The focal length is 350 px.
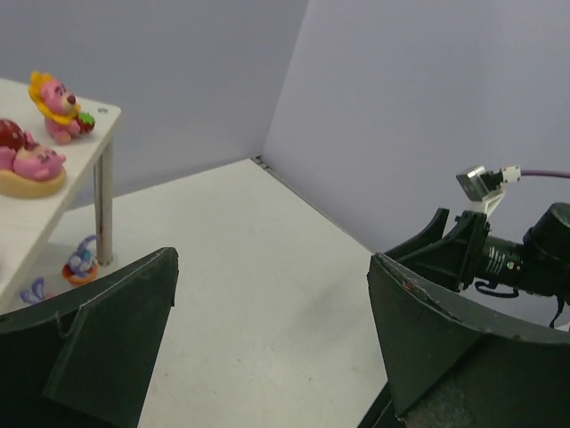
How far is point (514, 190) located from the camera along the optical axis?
0.761 m

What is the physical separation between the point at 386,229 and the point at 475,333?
0.940 m

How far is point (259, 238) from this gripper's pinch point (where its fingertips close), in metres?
0.721

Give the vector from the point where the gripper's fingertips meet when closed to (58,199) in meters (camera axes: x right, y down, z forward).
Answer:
(-0.192, -0.033, 0.155)

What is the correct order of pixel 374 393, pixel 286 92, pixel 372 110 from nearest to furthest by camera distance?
pixel 374 393 → pixel 372 110 → pixel 286 92

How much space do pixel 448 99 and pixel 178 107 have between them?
61.6 cm

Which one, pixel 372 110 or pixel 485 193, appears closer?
pixel 485 193

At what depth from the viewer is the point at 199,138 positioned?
3.067 ft

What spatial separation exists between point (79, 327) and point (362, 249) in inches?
36.12

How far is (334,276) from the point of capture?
84.3 cm

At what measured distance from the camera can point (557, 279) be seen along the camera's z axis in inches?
15.95

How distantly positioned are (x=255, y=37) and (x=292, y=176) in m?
0.431

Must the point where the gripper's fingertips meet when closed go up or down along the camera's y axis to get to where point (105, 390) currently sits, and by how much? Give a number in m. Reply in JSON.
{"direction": "down", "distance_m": 0.028}

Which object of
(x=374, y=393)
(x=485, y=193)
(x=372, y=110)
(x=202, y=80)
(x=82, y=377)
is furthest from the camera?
(x=372, y=110)

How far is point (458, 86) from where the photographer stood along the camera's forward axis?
75.4 centimetres

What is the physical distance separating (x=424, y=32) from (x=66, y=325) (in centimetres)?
89.1

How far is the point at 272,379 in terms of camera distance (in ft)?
1.981

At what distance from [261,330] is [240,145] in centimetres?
61.0

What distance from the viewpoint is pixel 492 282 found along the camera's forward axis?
0.430m

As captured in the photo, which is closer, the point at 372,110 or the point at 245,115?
the point at 372,110

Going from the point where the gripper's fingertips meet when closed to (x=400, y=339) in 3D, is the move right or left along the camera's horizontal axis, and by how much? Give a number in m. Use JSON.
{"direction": "right", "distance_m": 0.041}

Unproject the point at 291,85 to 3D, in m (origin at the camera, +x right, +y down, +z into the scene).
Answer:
(0.025, -0.395, 1.041)

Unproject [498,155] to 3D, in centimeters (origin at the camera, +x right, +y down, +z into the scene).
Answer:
(46.1, -13.4, 74.3)

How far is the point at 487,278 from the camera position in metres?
0.427

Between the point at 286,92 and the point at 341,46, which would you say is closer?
the point at 341,46

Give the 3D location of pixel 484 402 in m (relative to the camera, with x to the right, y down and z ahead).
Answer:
(0.037, 0.034, 0.064)

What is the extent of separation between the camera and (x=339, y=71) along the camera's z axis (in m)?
0.927
